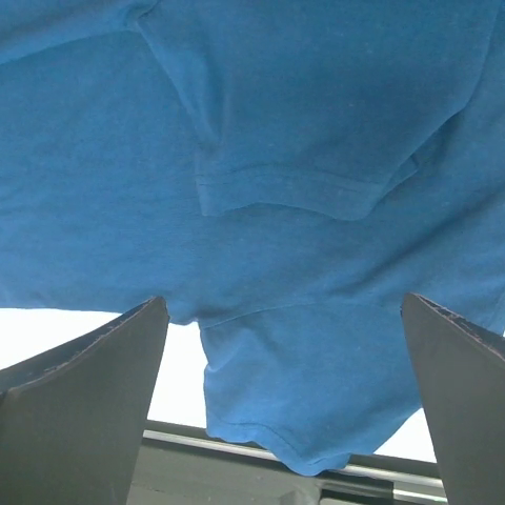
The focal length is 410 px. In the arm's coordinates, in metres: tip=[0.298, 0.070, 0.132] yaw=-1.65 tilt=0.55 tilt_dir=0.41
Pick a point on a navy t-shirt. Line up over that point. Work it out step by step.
Navy t-shirt: at (278, 168)
Where the gripper would land: (337, 214)
Gap right in the image ≈ -0.039 m
Gap up in the image ≈ 0.026 m
Image right, in the arm's axes = (cos(yaw), sin(yaw)) = (cos(-1.65), sin(-1.65)) = (-0.079, -0.997)
Image up, in the arm's axes = (-sin(yaw), cos(yaw)) = (0.997, -0.079)
Move = gap right × image right + gap up × image up = -0.039 × (-0.079, -0.997) + 0.026 × (0.997, -0.079) = (0.029, 0.037) m
Goal = tip + move = (0.298, 0.070) + (0.029, 0.037) = (0.327, 0.107) m
Length of the move = √(0.029² + 0.037²) = 0.047 m
Lined up to begin with (within 0.02 m)? 0.047 ≥ 0.02, so no
